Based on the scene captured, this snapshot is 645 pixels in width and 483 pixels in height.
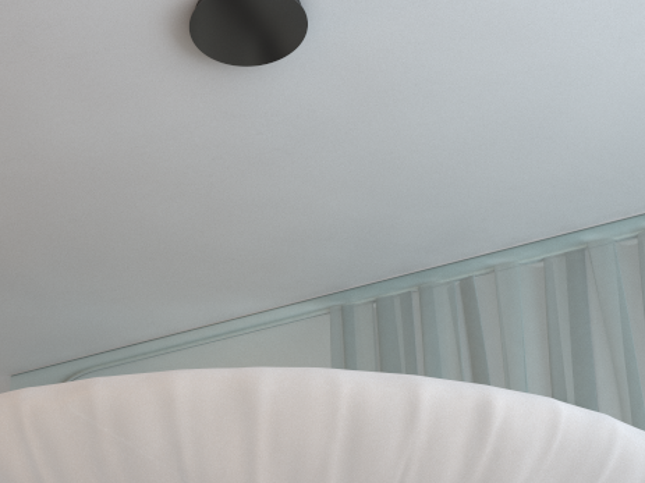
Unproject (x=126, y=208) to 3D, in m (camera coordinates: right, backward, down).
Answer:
(-0.50, -3.17, -0.09)

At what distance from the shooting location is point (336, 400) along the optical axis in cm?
136

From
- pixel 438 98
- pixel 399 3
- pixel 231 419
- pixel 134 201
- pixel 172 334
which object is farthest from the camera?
pixel 172 334

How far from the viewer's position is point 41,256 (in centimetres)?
336

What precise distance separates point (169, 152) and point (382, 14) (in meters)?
0.65

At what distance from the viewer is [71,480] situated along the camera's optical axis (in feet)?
4.54

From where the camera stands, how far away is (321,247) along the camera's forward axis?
3379mm

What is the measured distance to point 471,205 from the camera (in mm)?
3239

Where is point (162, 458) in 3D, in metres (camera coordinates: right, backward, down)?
(-0.18, -1.36, 0.24)

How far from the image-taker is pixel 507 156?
306 cm

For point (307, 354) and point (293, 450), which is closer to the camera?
point (293, 450)

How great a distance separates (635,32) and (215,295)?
4.63ft

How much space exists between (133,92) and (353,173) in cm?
61

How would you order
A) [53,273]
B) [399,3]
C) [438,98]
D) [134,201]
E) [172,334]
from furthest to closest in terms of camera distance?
[172,334]
[53,273]
[134,201]
[438,98]
[399,3]

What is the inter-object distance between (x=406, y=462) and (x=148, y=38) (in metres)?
1.48

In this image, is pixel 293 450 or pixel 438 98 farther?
pixel 438 98

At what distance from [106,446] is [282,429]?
0.66ft

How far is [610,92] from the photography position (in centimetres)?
288

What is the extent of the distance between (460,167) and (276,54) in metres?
0.65

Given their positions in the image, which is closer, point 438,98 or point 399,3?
point 399,3

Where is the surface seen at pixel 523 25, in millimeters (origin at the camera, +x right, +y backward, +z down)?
(403, -2669, -433)

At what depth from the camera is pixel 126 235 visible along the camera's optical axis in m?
3.28

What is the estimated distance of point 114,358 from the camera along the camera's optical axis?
383 cm
